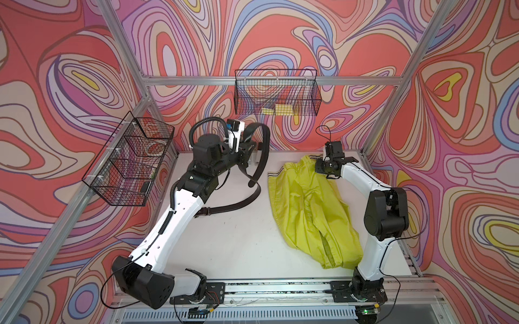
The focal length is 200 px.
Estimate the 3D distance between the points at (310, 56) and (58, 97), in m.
0.89
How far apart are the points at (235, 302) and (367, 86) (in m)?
1.11
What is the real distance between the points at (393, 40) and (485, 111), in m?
0.44
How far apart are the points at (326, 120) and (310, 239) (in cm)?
66.7
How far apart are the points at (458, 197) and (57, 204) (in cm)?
124.4
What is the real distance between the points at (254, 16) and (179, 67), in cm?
38.1
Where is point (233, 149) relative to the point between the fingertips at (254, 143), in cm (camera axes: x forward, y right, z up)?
-7.7, -6.2, -2.9
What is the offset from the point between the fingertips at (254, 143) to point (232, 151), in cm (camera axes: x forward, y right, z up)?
-8.3, -6.3, -3.5
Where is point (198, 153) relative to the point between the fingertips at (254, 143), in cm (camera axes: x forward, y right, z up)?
-18.4, -13.5, -4.9
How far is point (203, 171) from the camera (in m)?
0.53
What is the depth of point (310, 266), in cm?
81.0
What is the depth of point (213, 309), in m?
0.71
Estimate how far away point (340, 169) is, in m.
0.71
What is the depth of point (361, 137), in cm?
120.2
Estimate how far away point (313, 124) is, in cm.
113.7
